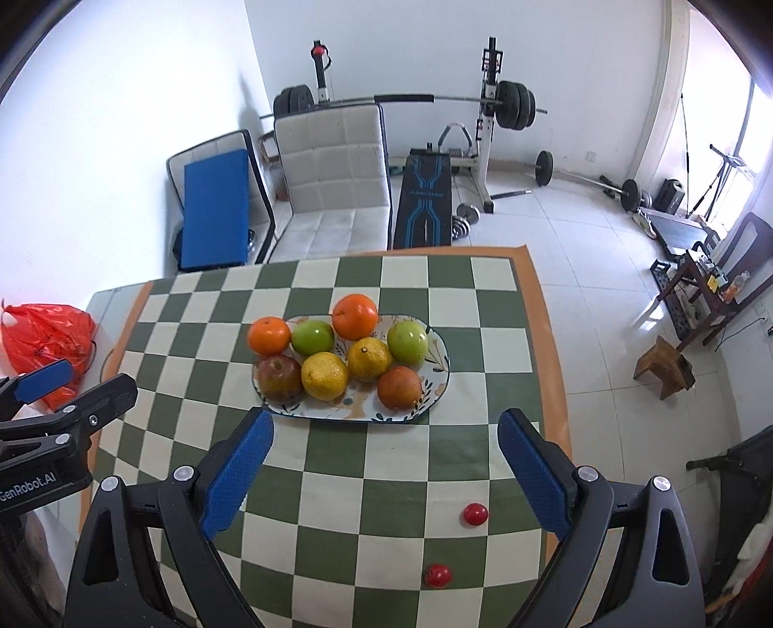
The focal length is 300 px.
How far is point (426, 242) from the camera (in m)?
1.42
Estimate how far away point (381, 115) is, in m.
0.82
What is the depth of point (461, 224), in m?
1.48
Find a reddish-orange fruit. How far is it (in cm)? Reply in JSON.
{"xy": [355, 315], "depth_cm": 38.5}
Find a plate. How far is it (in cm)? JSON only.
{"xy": [358, 404], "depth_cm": 38.6}
